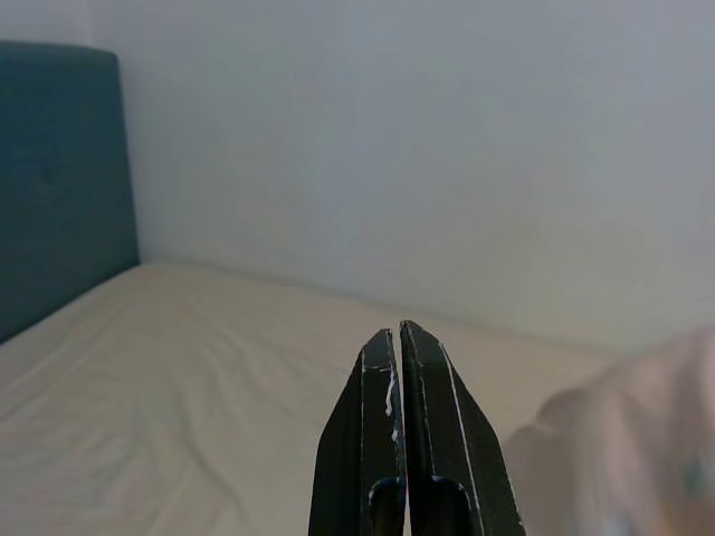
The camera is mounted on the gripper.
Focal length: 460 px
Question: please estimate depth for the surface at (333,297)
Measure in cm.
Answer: 96.6 centimetres.

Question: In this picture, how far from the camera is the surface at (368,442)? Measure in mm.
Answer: The surface at (368,442) sits about 73 millimetres away.

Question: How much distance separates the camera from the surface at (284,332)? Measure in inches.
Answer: Close to 33.2 inches.

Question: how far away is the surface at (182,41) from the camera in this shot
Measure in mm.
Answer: Estimated at 835 millimetres.

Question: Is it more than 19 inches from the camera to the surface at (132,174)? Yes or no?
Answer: yes

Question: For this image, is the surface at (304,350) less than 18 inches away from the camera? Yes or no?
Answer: no

